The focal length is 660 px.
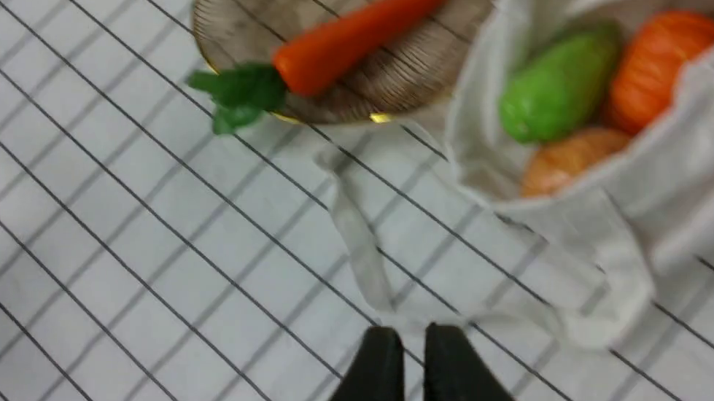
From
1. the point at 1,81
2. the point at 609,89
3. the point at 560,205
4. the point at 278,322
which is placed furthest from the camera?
the point at 1,81

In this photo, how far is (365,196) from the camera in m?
0.457

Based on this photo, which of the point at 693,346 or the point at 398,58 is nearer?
the point at 693,346

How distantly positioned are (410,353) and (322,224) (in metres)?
0.107

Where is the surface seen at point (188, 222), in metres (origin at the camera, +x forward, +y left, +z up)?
(0.477, 0.119, -0.015)

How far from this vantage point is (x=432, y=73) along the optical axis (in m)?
0.475

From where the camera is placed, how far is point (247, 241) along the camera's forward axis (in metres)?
0.465

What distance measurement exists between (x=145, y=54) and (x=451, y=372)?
0.488m

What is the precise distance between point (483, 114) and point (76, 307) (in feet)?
1.016

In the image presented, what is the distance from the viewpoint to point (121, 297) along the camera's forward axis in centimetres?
46.9

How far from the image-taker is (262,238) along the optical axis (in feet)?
1.520

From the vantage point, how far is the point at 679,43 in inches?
14.09

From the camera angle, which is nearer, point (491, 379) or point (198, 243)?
point (491, 379)

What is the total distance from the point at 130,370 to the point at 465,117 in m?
0.278

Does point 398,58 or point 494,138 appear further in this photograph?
point 398,58

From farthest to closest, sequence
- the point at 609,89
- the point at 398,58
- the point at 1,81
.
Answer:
the point at 1,81, the point at 398,58, the point at 609,89

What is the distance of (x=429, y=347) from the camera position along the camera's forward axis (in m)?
0.103

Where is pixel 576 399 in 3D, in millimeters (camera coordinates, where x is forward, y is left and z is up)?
(397, -133, -121)

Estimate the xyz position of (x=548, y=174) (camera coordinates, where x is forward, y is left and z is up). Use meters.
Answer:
(0.370, -0.108, 0.015)

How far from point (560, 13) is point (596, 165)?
101 mm

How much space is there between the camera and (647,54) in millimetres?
366

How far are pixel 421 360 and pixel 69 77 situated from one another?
1.150 ft

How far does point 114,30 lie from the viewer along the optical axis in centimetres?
54.0
